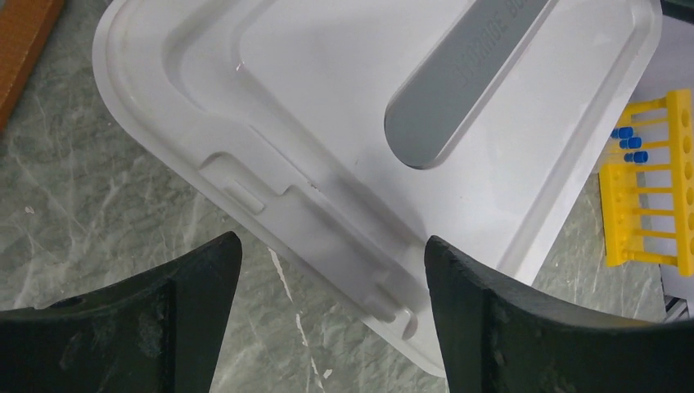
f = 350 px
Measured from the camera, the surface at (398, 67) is 160 mm away.
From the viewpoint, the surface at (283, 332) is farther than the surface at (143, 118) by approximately 176 mm.
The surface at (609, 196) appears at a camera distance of 492 mm.
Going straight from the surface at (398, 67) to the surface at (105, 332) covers 145 mm.
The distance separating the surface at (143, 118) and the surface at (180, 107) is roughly 12 mm.
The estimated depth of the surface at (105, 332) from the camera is 66 mm.
